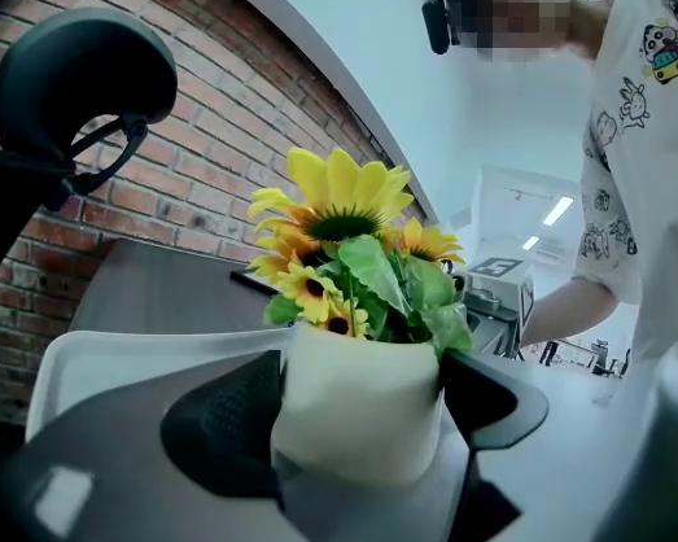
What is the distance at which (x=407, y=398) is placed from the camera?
3.27 inches

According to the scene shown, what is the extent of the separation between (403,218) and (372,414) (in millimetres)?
1295

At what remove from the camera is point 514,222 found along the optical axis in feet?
9.545

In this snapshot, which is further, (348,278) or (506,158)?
(506,158)

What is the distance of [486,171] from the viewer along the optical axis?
1.377 meters

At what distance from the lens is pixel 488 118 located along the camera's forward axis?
1226mm

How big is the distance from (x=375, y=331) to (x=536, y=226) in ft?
15.494

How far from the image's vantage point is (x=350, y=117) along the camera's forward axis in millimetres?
634

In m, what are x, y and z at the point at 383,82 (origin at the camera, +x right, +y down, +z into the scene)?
(0.139, -0.671, 0.507)

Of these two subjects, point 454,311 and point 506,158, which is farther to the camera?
point 506,158

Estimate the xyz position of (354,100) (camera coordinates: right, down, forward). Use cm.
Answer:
(3.9, -58.3, 53.0)

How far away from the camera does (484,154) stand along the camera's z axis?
127.1 cm

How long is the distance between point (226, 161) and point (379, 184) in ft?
1.711

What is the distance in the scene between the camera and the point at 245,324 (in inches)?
10.38

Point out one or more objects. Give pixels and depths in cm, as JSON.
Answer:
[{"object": "cream pot", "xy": [361, 406], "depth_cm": 8.2}]

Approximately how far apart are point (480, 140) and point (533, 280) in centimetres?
195.8

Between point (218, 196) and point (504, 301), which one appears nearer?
point (504, 301)

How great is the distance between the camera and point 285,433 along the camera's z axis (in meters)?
0.090
